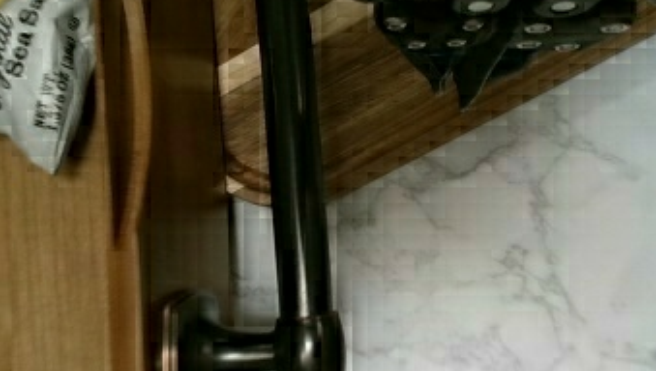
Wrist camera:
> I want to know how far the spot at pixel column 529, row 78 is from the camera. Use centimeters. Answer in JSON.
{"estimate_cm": 28}
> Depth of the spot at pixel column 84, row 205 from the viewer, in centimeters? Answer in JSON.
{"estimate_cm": 30}
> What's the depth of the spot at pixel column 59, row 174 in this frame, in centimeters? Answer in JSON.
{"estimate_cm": 31}
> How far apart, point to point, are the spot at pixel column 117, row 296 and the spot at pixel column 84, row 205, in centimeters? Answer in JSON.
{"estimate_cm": 11}
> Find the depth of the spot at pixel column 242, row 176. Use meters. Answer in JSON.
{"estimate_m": 0.31}
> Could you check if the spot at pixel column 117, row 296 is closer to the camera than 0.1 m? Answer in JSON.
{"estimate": false}
